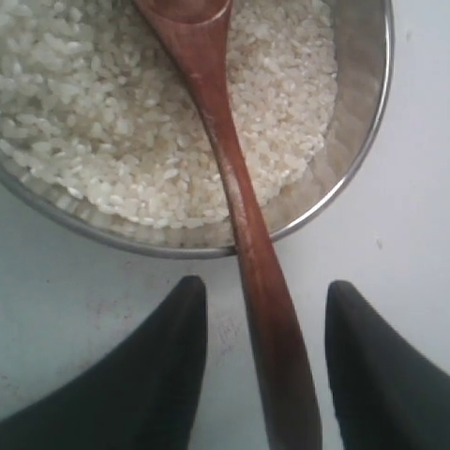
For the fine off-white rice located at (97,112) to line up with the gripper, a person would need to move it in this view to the right.
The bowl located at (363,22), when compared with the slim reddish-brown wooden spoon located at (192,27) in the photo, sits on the right.
